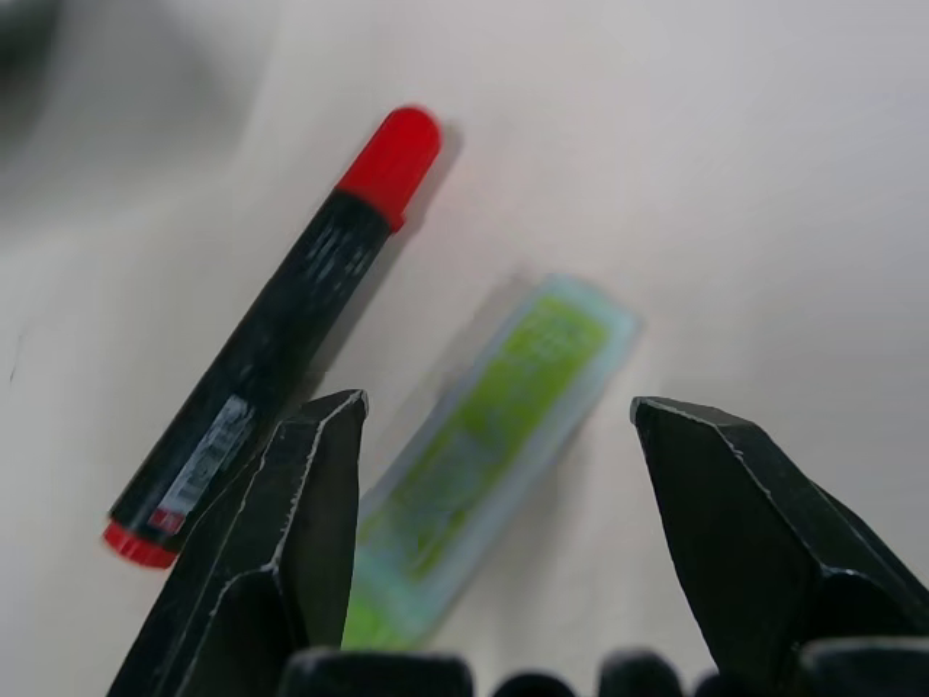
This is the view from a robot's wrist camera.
**Question:** distance camera the highlighter
Answer in a sentence.
**Answer:** The camera is 132 mm from the highlighter.

**Question:** I'm about to grab the highlighter. How wide is it? Tell me briefly.
**Answer:** Looks like 18 mm.

**Question:** Estimate the marker's real width, not how big it looks in the image. Tell me briefly.
**Answer:** Maybe 18 mm.

